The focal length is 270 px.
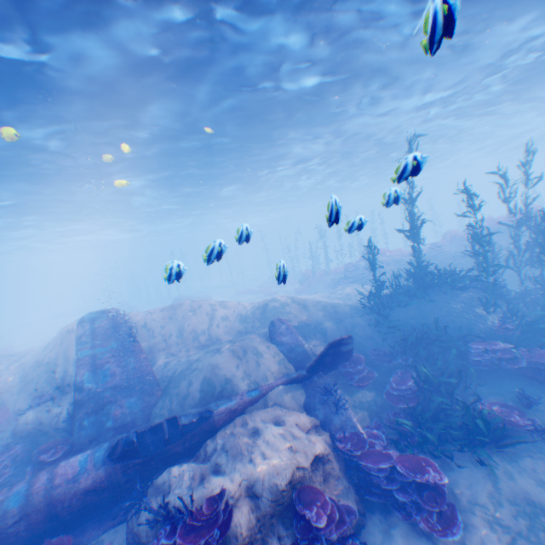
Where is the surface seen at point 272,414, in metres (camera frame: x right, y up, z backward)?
(-0.01, -4.04, -7.77)

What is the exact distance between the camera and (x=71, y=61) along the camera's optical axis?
9336 mm

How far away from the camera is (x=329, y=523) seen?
5156 mm

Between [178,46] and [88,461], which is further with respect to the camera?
[178,46]

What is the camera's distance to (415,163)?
4230 mm

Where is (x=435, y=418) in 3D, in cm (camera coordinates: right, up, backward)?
(474, -424, -792)

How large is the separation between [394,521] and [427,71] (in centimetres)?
1874

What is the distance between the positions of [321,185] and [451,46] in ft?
86.3

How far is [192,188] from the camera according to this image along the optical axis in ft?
91.4

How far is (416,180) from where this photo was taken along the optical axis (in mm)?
51750

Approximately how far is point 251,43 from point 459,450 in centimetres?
1439

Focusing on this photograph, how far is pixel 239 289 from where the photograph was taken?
39250 millimetres

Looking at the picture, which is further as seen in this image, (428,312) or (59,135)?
(59,135)

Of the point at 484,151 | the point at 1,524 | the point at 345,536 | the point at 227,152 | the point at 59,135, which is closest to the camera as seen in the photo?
the point at 345,536

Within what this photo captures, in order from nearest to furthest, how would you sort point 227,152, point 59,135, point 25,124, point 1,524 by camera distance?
point 1,524 < point 25,124 < point 59,135 < point 227,152

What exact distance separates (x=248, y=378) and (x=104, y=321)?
23.0 ft

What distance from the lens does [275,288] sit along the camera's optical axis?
118 ft

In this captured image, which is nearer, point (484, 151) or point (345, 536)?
point (345, 536)

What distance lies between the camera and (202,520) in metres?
4.86

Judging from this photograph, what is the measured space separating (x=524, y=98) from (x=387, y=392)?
25.5 m

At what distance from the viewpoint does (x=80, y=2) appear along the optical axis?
24.4ft

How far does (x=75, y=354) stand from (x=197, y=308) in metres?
5.84

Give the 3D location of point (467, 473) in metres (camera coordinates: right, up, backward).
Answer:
(4.76, -4.93, -6.66)
